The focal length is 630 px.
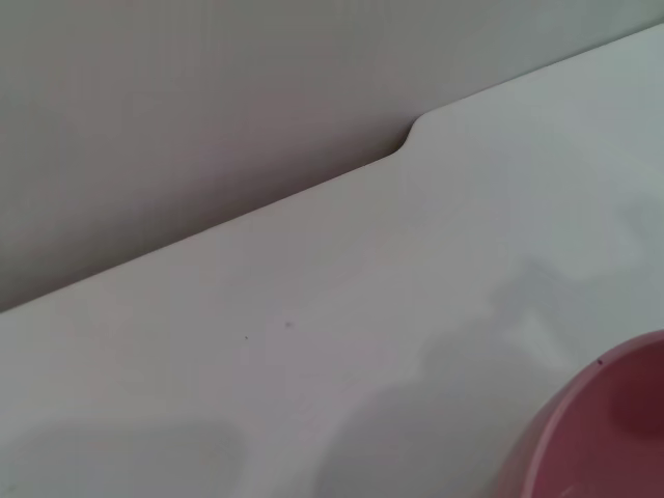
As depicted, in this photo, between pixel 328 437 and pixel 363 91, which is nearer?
pixel 328 437

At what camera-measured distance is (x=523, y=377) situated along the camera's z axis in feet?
1.12

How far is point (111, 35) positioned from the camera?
27.3 cm

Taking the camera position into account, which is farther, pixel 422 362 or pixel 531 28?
pixel 531 28

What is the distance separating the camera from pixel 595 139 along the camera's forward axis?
0.49 meters

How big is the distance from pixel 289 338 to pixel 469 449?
10.5 centimetres

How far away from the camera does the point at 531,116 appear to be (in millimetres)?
503

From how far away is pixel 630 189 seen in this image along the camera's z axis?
1.513 ft

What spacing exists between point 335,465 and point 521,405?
0.346 ft

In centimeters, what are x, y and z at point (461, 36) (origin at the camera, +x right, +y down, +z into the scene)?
(9.4, -14.9, 44.0)

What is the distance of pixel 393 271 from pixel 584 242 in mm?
137

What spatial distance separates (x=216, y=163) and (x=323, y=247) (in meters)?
0.08

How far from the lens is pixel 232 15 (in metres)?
0.30

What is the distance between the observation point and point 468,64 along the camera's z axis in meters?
0.47

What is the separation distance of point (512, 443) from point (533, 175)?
0.698 ft

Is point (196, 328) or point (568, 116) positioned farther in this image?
point (568, 116)

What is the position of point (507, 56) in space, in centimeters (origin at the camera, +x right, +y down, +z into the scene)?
(14.3, -15.3, 50.0)

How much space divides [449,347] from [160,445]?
0.519 feet

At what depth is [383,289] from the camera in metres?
0.36

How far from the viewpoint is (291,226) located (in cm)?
38.6

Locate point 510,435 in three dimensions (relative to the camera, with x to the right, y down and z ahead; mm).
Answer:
(93, 92, 318)
